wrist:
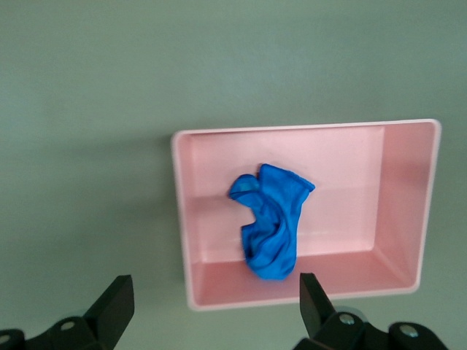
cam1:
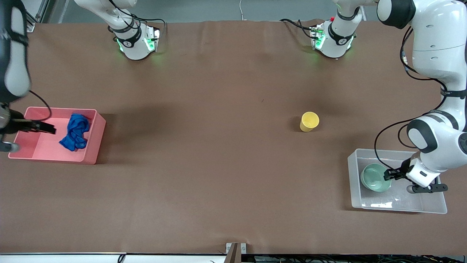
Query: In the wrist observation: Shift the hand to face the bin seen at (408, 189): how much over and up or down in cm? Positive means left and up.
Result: (-25.6, +1.4)
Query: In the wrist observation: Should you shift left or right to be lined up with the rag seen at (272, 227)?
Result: right
